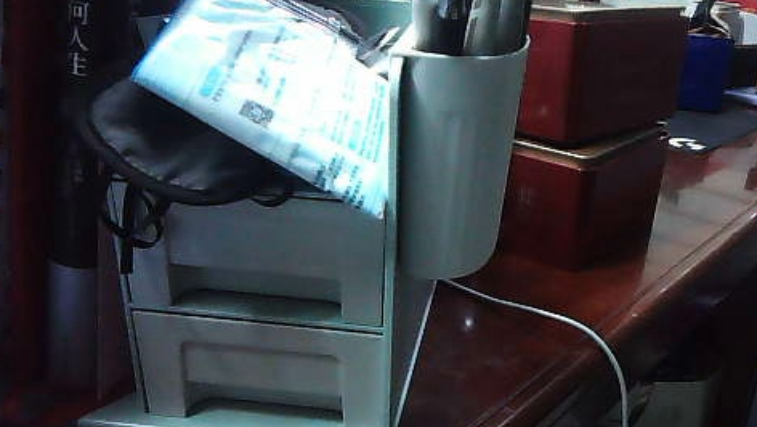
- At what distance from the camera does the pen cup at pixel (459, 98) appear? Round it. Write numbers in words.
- eleven inches
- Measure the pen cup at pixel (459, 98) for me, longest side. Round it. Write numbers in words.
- four inches
